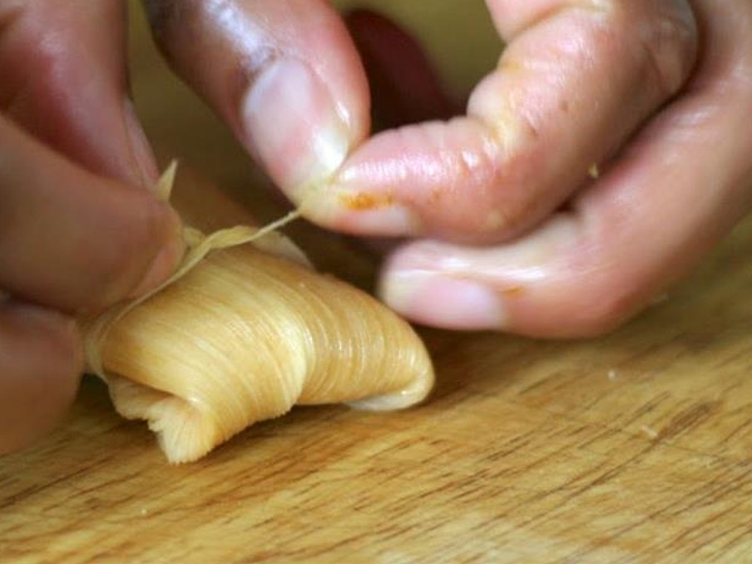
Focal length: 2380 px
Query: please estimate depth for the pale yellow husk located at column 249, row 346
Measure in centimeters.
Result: approx. 30.0 centimeters
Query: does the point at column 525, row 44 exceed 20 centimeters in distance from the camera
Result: yep
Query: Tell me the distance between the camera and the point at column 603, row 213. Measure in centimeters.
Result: approx. 32.0 centimeters
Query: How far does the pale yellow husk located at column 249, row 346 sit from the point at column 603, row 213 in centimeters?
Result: approx. 5.5 centimeters
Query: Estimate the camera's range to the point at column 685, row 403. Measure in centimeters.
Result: approx. 31.2 centimeters
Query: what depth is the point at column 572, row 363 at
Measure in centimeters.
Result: approx. 32.1 centimeters
